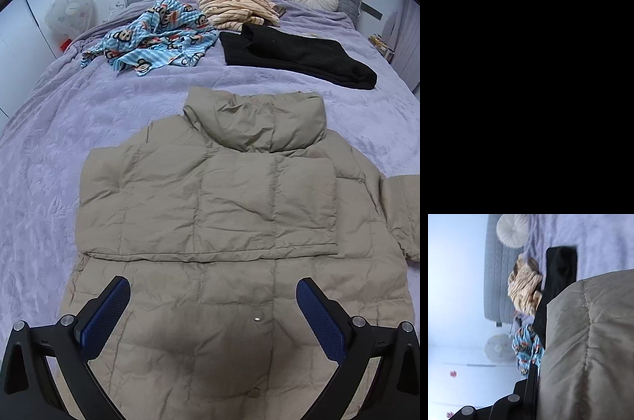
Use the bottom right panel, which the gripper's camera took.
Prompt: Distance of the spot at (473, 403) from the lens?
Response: 6.0 feet.

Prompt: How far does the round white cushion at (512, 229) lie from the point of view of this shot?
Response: 3.8 feet.

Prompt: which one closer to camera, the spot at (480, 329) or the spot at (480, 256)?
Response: The spot at (480, 256).

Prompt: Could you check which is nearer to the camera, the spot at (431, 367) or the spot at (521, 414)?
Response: The spot at (521, 414).

